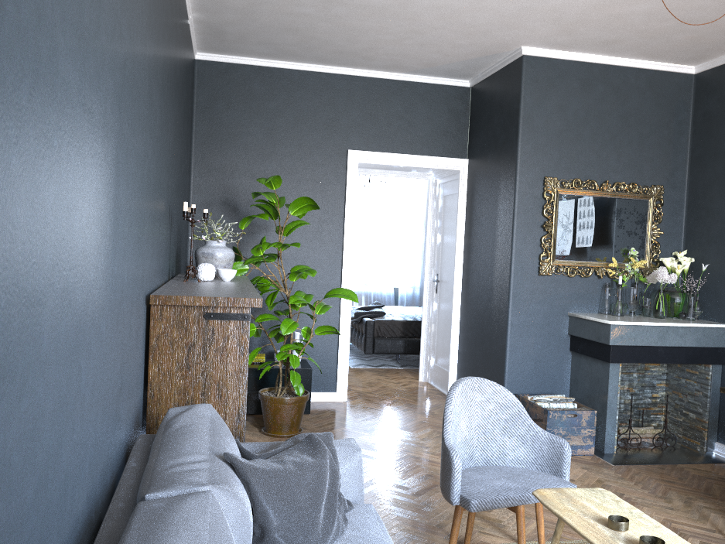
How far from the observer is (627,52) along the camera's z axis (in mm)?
5251

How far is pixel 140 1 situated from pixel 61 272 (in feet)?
4.35

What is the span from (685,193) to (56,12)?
5.44m

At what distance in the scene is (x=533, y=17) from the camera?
15.1 ft

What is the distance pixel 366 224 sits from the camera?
35.6ft

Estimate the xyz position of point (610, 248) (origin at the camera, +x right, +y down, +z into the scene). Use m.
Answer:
(1.98, -0.19, 5.47)

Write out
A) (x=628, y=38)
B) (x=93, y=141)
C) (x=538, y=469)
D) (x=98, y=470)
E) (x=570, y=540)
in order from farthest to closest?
(x=628, y=38) → (x=570, y=540) → (x=538, y=469) → (x=98, y=470) → (x=93, y=141)

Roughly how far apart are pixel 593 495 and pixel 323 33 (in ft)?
12.9

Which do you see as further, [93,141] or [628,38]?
[628,38]

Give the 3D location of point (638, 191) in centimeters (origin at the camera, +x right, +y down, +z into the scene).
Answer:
(222, -65, 550)

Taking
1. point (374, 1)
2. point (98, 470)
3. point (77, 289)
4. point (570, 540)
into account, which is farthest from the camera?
point (374, 1)

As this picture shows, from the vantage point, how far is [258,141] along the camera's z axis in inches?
237

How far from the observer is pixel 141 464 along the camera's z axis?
2.19 meters

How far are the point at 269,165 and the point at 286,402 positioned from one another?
2.21m

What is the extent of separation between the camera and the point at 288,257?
6.12 meters

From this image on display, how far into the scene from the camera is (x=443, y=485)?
2.90m

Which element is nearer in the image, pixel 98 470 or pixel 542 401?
pixel 98 470

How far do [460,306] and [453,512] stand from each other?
115 inches

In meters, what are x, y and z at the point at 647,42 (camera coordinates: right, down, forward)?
(2.07, -1.67, 4.99)

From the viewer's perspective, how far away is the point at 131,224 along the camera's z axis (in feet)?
7.51

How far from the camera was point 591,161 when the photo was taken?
17.8ft

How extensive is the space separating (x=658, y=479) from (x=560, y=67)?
310 centimetres

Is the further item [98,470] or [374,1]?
[374,1]
